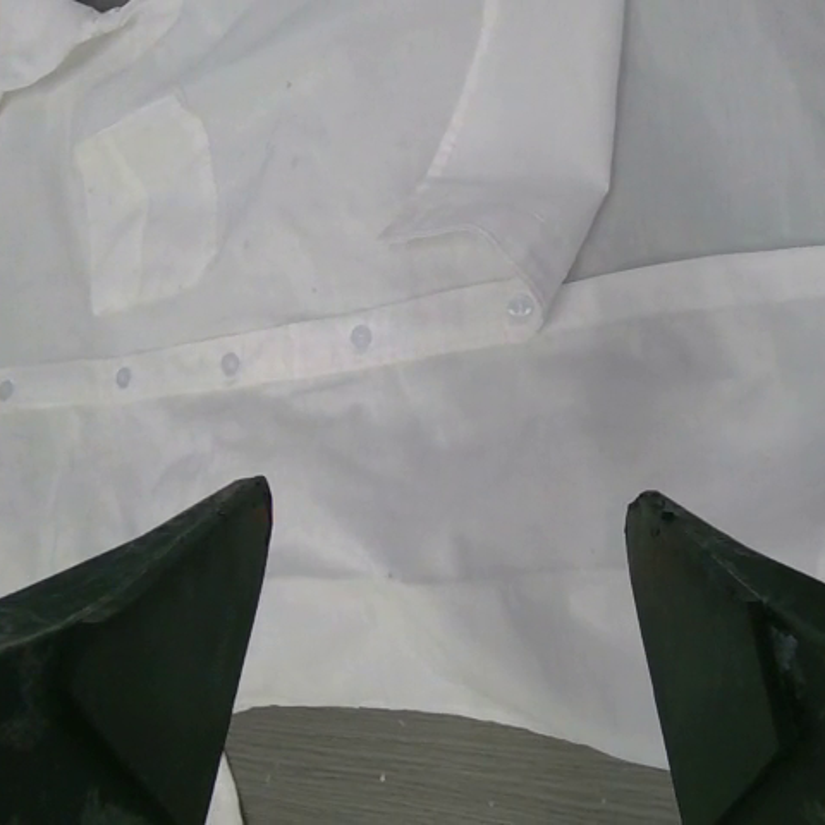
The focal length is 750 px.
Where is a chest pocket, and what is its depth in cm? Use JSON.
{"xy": [143, 162], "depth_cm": 43.9}
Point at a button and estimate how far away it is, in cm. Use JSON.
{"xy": [518, 308], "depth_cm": 34.1}
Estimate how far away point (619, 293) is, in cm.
31.8
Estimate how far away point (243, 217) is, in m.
0.407
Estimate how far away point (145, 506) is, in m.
0.450
